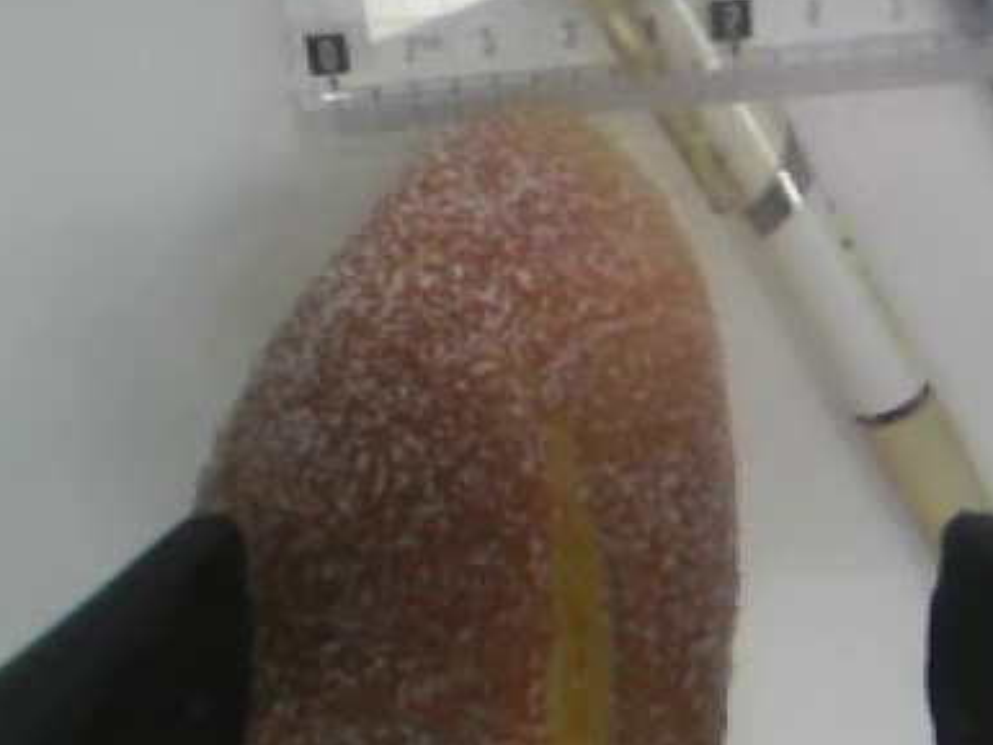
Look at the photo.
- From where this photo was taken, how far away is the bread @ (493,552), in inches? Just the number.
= 4
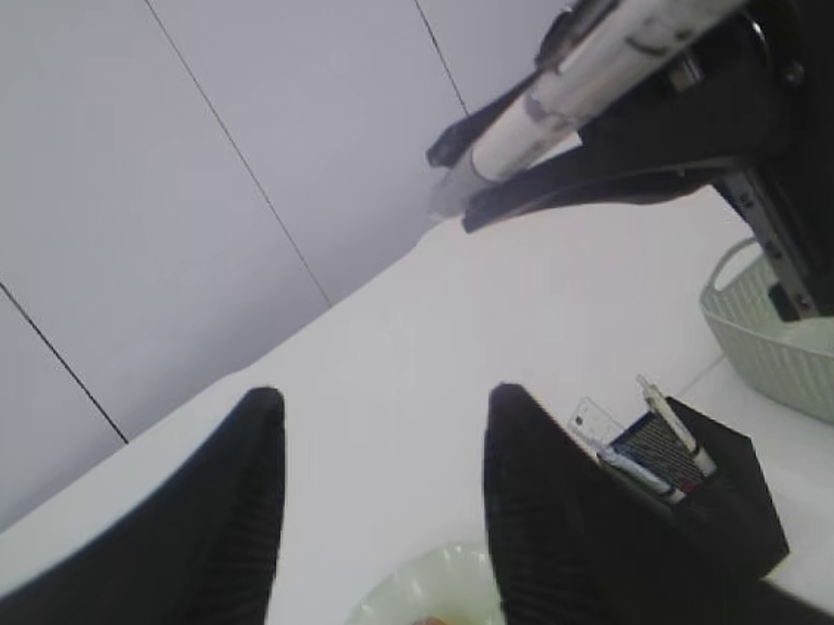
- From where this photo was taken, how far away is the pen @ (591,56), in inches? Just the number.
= 5
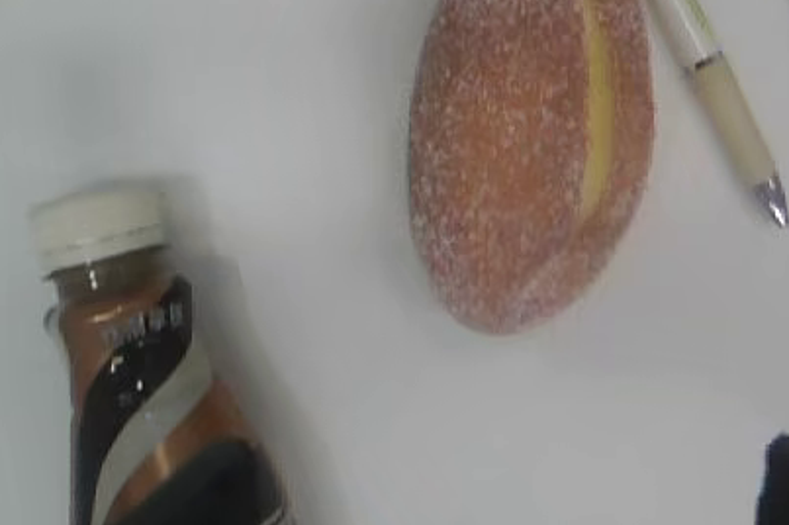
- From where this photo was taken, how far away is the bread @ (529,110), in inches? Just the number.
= 9
